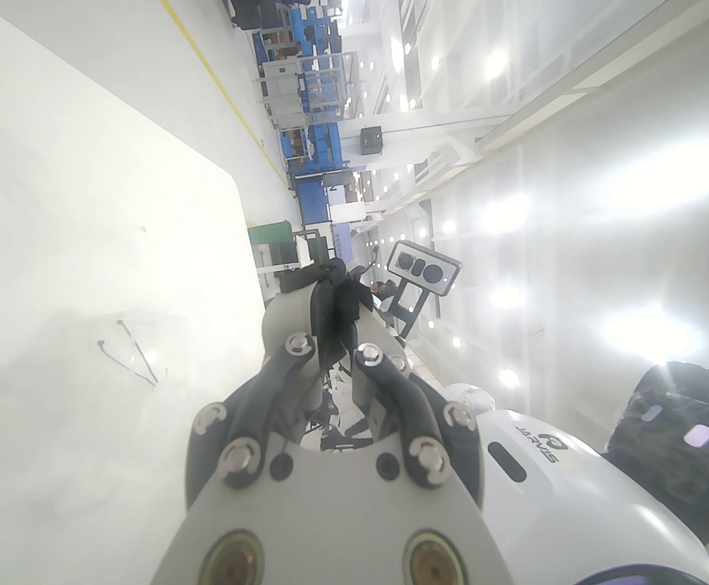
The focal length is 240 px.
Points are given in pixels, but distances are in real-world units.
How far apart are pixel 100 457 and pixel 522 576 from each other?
47.9 centimetres

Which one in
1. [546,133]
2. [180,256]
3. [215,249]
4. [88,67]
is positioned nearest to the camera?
[180,256]

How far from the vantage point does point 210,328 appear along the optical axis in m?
0.49

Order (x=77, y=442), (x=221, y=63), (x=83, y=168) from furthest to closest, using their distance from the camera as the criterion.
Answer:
1. (x=221, y=63)
2. (x=83, y=168)
3. (x=77, y=442)

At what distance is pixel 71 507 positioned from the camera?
0.22m

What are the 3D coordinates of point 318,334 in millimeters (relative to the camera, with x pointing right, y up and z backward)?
(-10, -19, -108)

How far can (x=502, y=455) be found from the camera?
391 mm

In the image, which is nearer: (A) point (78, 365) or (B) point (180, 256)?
(A) point (78, 365)

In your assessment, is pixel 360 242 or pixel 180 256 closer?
pixel 180 256

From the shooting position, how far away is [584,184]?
3.12 m

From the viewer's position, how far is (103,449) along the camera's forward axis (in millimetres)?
254

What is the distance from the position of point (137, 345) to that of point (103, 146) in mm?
257

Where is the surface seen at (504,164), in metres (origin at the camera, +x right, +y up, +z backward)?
(2.667, 2.054, -4.043)

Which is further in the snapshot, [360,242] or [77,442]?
[360,242]

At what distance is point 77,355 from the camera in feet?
0.80

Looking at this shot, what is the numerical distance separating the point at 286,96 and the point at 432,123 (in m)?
2.55

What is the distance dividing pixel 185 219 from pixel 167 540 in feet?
1.58

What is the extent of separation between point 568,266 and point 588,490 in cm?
416.4

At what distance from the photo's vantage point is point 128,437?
0.28 meters

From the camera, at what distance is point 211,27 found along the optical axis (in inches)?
102.39

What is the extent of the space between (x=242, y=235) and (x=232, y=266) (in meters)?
0.15

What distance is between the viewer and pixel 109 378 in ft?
0.89

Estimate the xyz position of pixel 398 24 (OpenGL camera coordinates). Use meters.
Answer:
(1.059, 4.899, -4.561)
